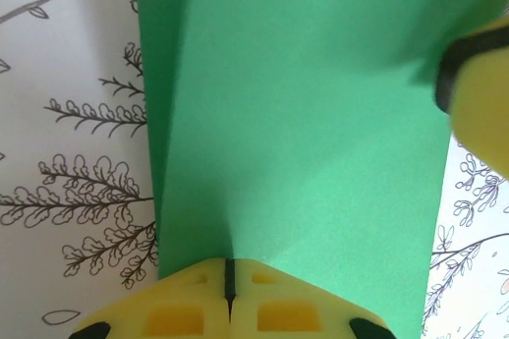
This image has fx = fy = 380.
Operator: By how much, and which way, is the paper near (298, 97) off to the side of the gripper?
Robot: The left/right displacement of the paper near (298, 97) relative to the tool tip is 1.5 cm right.
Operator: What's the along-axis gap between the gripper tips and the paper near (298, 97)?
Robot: The gripper's remaining advance to be level with the paper near (298, 97) is 1.3 cm.
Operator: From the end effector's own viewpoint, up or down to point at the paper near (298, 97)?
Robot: Per the wrist feed, pointing the jaws at the paper near (298, 97) needs a move up.
